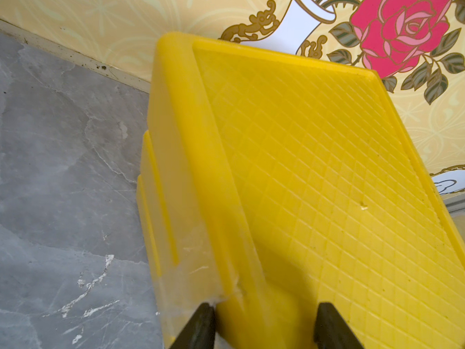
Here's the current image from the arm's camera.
### how far forward along the gripper's pointing direction is the yellow plastic drawer @ 293,212 relative to the finger tips
3.0 centimeters

### Which side of the fingers is the yellow plastic drawer @ 293,212 on, and how far over?
1.5 centimeters to the right

### To get the yellow plastic drawer @ 293,212 straight ahead of the gripper, up or down in its camera view?
[A] down
[B] up
[B]

